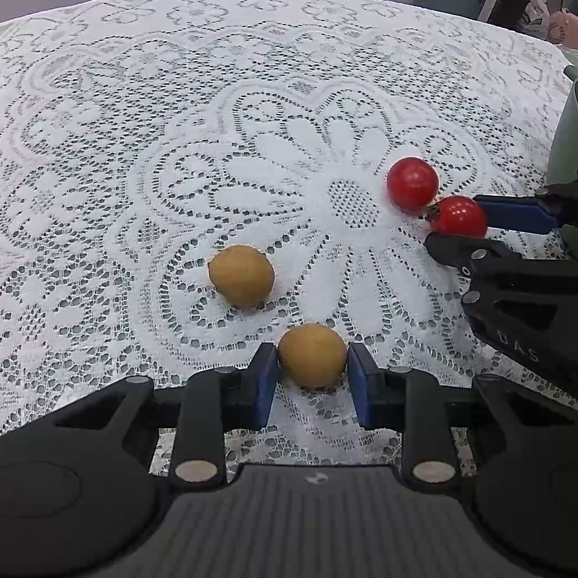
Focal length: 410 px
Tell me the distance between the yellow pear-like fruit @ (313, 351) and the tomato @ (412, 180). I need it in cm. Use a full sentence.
The yellow pear-like fruit @ (313, 351) and the tomato @ (412, 180) sit about 11.6 cm from each other.
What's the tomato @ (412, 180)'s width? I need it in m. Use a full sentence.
A gripper closing on the tomato @ (412, 180) needs an opening of about 0.028 m.
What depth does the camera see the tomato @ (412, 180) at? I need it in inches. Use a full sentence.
The tomato @ (412, 180) lies at roughly 8.4 in from the camera.
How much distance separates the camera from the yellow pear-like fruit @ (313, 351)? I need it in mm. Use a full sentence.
From where the picture was taken, the yellow pear-like fruit @ (313, 351) is about 145 mm away.
